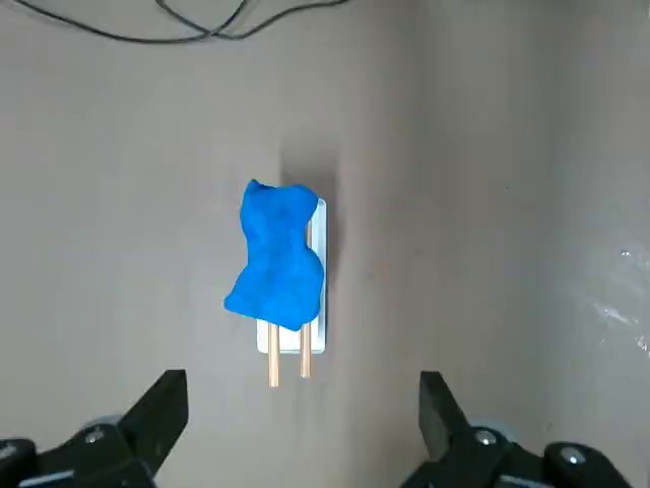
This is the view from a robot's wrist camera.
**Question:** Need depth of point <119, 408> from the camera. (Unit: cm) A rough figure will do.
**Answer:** 62 centimeters

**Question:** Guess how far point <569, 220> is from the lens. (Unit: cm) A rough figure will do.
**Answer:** 61 centimeters

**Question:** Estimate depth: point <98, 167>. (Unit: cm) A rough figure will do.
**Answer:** 59 centimeters

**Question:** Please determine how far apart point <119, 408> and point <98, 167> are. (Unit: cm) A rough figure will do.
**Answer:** 38 centimeters

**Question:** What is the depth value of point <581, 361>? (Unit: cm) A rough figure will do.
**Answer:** 63 centimeters

